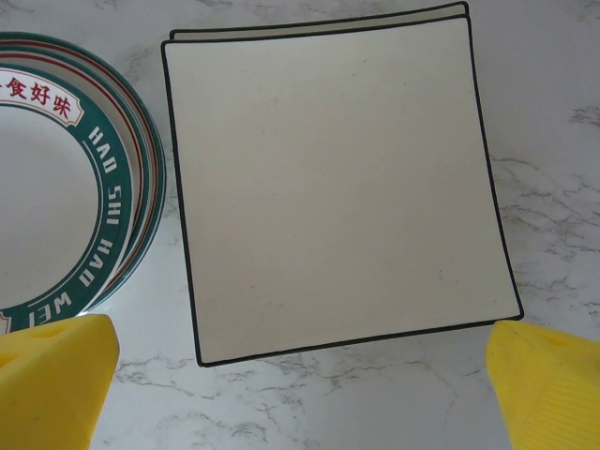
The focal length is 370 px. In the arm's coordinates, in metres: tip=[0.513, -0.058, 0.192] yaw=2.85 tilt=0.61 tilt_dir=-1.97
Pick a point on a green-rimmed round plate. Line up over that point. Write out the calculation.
Green-rimmed round plate: at (66, 175)
Going straight down, the gripper lands at: (286, 289)
Offset right in the image ≈ -0.146 m
Offset up in the image ≈ 0.072 m
Image right, in the arm's axes = (cos(yaw), sin(yaw)) = (cos(2.85), sin(2.85)) = (-0.958, 0.287)
Image up, in the arm's axes = (-sin(yaw), cos(yaw)) = (-0.287, -0.958)
Move = offset right × image right + offset up × image up = -0.146 × (-0.958, 0.287) + 0.072 × (-0.287, -0.958) = (0.119, -0.111) m
New position = tip + move = (0.513, -0.058) + (0.119, -0.111) = (0.632, -0.169) m
Distance to move = √(0.119² + (-0.111)²) = 0.163 m
Lined up already (within 0.02 m)? 0.163 ≥ 0.02, so no
